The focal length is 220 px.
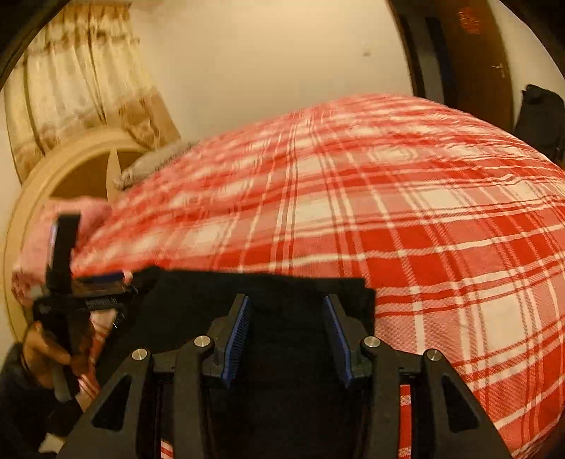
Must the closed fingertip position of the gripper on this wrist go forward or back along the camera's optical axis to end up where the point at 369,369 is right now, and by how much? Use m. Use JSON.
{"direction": "back", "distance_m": 0.067}

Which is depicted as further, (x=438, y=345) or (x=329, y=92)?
(x=329, y=92)

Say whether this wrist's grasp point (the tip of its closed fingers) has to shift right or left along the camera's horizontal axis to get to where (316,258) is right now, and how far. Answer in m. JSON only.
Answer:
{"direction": "right", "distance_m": 0.029}

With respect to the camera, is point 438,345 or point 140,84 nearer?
point 438,345

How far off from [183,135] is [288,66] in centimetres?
123.9

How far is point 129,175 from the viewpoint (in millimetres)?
1080

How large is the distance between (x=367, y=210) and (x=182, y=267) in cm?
24.6

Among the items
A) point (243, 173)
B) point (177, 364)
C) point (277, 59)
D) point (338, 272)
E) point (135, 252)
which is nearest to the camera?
point (177, 364)

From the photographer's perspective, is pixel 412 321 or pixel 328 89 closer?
pixel 412 321

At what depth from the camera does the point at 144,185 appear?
2.829 feet

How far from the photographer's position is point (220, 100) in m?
1.705

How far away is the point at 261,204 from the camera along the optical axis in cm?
33.0

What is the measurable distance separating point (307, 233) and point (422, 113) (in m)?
0.686

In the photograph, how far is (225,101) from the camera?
1.722 metres

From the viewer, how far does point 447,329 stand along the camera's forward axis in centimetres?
11.1

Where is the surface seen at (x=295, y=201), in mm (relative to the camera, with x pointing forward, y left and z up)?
(299, -14, 58)

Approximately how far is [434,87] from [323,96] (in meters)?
2.731

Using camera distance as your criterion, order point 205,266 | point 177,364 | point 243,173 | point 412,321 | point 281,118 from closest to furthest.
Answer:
point 177,364, point 412,321, point 205,266, point 243,173, point 281,118

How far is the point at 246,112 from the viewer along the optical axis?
1.807 m

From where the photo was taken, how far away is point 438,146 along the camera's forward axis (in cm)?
32.0

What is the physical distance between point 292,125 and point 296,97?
1318 mm

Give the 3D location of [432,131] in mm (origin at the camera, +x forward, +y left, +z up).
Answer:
(386, -359, 270)

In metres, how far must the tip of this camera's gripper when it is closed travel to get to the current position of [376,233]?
0.124

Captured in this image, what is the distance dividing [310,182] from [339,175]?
1.88 inches

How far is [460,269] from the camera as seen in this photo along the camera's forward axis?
5.43 inches

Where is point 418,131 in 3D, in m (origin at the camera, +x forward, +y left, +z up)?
(0.400, -0.324, 0.267)

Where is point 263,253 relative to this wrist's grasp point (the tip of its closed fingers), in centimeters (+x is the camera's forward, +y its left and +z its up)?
(10.5, 2.4, 2.5)
